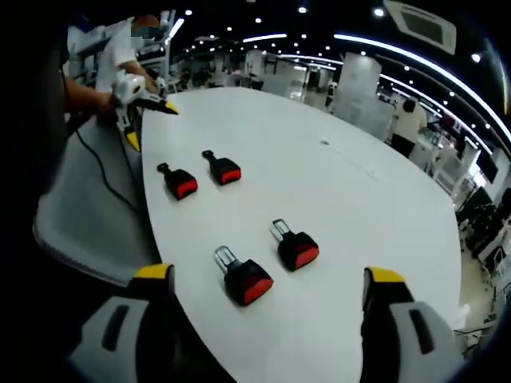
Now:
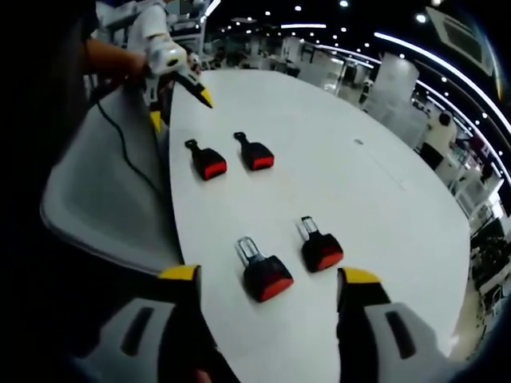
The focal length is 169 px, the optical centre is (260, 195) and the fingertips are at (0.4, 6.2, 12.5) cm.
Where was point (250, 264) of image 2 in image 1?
[229, 270]
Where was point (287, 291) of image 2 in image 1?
[268, 292]
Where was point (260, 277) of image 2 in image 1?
[240, 282]
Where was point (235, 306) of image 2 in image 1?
[221, 313]
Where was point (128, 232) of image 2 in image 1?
[112, 254]
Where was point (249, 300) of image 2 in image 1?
[234, 305]
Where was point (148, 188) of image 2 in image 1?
[129, 210]
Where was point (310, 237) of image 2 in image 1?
[283, 238]
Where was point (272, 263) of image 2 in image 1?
[249, 267]
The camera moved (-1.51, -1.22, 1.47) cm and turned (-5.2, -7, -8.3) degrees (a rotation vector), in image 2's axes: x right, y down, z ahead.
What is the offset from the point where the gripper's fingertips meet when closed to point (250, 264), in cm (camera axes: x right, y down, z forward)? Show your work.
In image 1: (229, 270)
Lens distortion: too large to triangulate
Estimated depth ≈ 19.7 cm
Right of the camera ≈ -1.3 cm
Down from the camera ≈ 8.6 cm
From the fingertips = (right, down, depth) - fingertips = (-1.3, 8.6, 19.7) - (0.4, 6.2, 12.5) = (-1.7, 2.4, 7.2) cm
Would the fingertips close on that exact spot? no
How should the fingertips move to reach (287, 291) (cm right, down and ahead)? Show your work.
In image 1: (268, 292)
Lens distortion: large, but it has little effect on this depth
Corrected for the turn = (268, 292) rotated by (5.2, 7, 8.3) degrees = (275, 275)
Disparity in y = 275 - 291 = -16 px
Pixels from centre = 275 - 195 = 80 px
Depth = (focal length × move down - pixels from centre × move ahead) / disparity = (169 × (-1.22) - 80 × 1.47) / (-16) = (-206.18 - 117.6) / (-16) = -323.78 / (-16) = 20.2 cm
Right of the camera ≈ 3.6 cm
Down from the camera ≈ 13.1 cm
From the fingertips = (right, down, depth) - fingertips = (3.6, 13.1, 20.2) - (0.4, 6.2, 12.5) = (3.2, 6.9, 7.7) cm
Would the fingertips close on that exact spot? no
